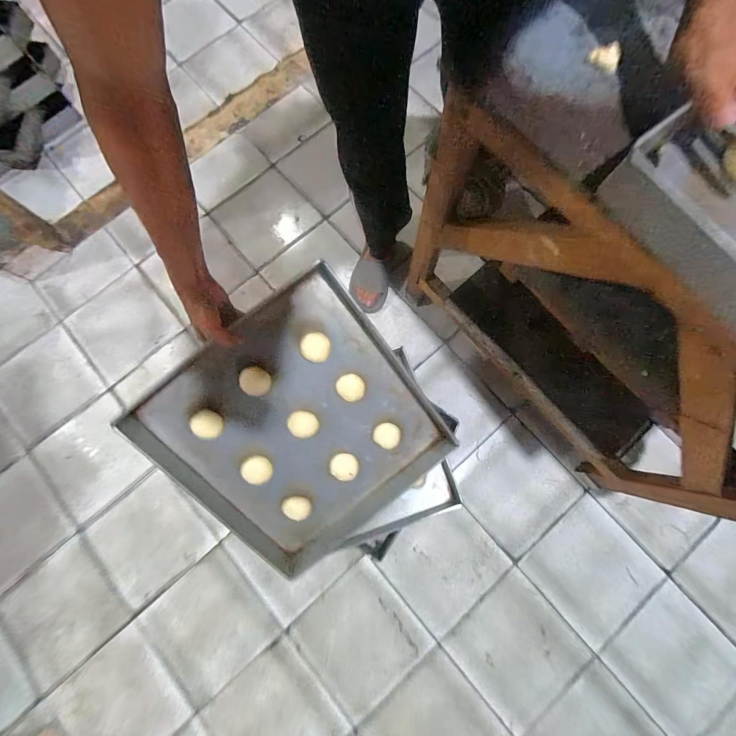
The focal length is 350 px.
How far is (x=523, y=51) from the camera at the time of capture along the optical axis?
423 mm

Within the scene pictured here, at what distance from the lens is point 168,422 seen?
2.008 feet

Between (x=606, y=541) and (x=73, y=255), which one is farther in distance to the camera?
(x=73, y=255)

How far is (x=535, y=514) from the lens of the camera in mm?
1005

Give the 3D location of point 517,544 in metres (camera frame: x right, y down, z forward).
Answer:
(0.422, 0.498, 0.983)

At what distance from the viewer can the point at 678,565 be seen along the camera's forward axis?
952 millimetres

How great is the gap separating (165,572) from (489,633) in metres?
0.91

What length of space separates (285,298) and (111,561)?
936mm

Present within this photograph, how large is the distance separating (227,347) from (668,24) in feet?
2.43

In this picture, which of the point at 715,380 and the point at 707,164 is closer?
the point at 707,164

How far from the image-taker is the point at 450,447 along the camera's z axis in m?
0.73

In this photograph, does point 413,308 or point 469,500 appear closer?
point 469,500

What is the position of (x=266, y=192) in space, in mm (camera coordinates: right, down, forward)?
(-360, -622, 1231)

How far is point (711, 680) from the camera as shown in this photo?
89.5cm

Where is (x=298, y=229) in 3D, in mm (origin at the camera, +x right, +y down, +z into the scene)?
(-241, -484, 1212)

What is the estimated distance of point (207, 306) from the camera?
0.55m

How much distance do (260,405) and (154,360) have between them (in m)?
0.64

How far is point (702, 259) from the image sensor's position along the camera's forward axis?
32.7cm

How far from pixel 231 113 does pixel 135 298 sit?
2.517 feet

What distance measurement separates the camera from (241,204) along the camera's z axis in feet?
3.98

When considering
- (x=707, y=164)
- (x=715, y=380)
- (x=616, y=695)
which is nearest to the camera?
(x=707, y=164)

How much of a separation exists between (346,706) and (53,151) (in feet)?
6.50

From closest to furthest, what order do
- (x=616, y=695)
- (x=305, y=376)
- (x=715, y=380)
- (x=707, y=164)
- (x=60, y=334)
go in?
1. (x=707, y=164)
2. (x=715, y=380)
3. (x=305, y=376)
4. (x=616, y=695)
5. (x=60, y=334)
